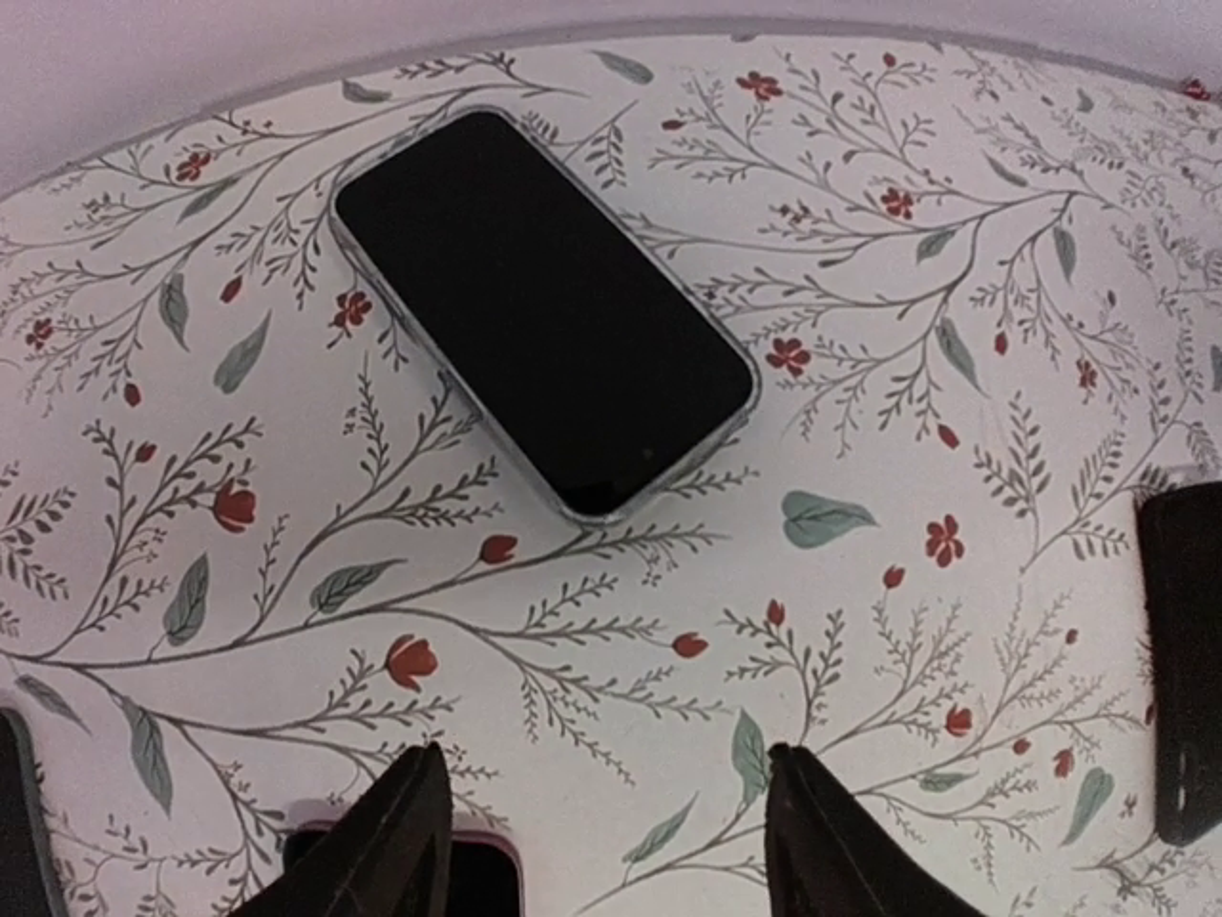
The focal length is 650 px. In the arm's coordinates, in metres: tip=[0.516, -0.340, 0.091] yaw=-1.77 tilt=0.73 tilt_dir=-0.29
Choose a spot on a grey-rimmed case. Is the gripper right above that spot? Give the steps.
Grey-rimmed case: at (545, 316)
Going straight down, the gripper lands at: (583, 716)
Gap right in the image: about -0.013 m
Gap up in the image: about 0.116 m
Image right, in the arm's axes = (cos(yaw), sin(yaw)) = (cos(-1.77), sin(-1.77)) = (-0.198, -0.980)
Image up, in the arm's axes = (-sin(yaw), cos(yaw)) = (0.980, -0.198)
Move = gap right * image right + gap up * image up = -0.013 * (-0.198, -0.980) + 0.116 * (0.980, -0.198) = (0.116, -0.010) m
Goal = tip + move = (0.516, -0.340) + (0.116, -0.010) = (0.632, -0.350) m
Distance to move = sqrt(0.116^2 + (-0.010)^2) = 0.116 m
Lined up (within 0.02 m)? 0.116 >= 0.02, so no
